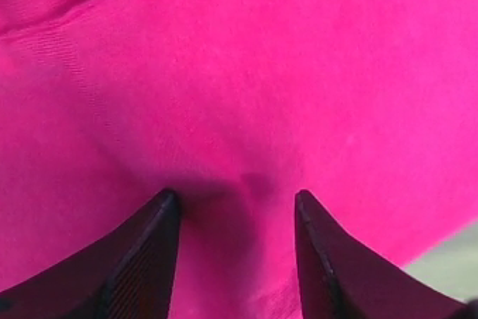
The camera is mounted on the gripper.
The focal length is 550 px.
Would moving the gripper 0.04 m in its pointing direction leave it still before the pink cloth @ column 81, row 0? no
sideways offset the pink cloth @ column 81, row 0 vs gripper
(Unit: m) No need to be exact. Tell me briefly. 0.03 m left, approximately.
